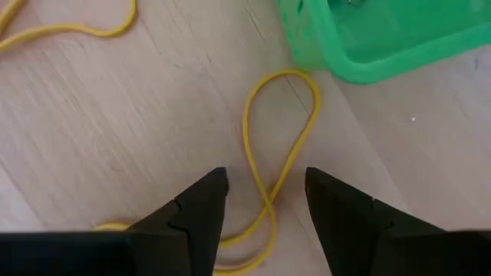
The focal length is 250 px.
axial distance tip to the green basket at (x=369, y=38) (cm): 1.3
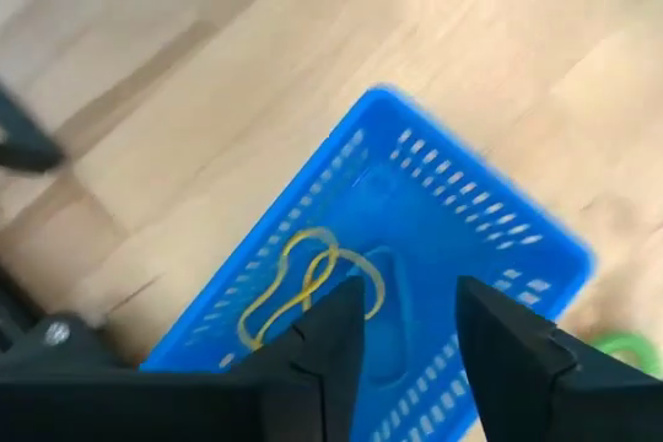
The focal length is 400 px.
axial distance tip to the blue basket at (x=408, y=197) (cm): 10.3
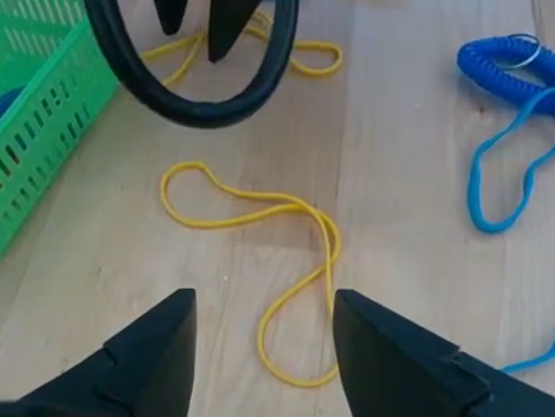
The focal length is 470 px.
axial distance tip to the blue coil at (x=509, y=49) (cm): 15.0
